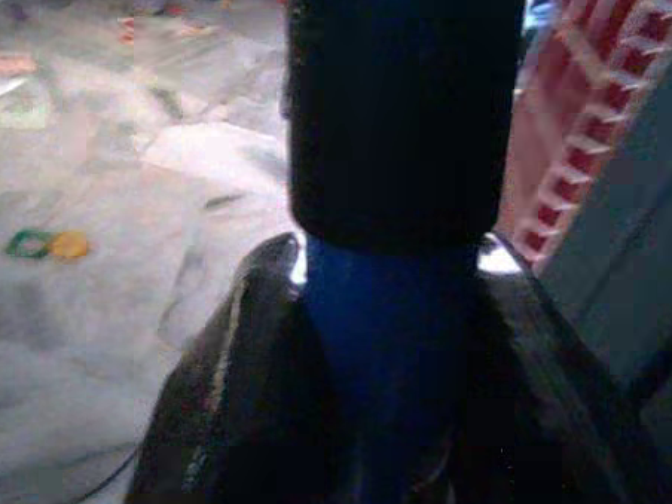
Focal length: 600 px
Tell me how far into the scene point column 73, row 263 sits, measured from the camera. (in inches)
45.3

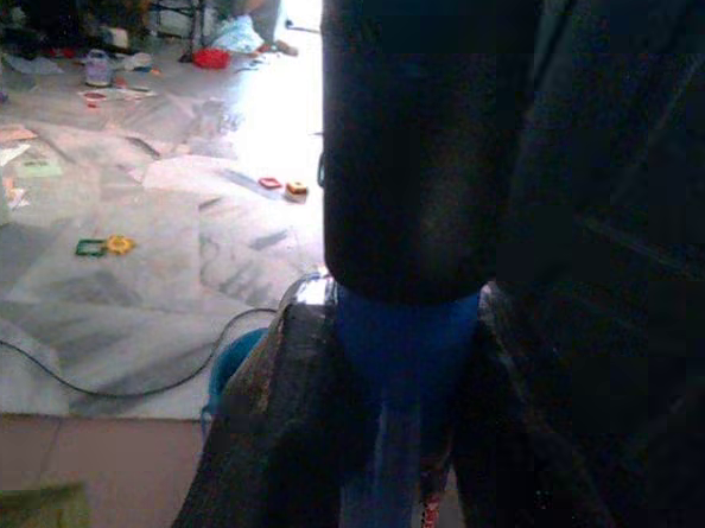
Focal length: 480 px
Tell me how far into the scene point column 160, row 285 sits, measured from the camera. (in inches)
50.7

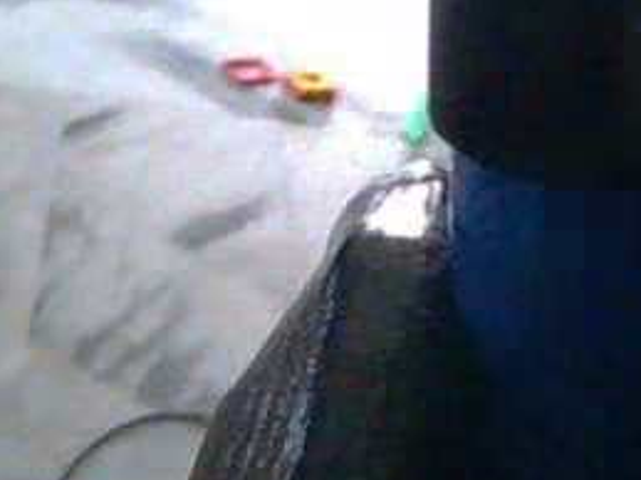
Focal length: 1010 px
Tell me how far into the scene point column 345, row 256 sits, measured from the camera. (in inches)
2.9

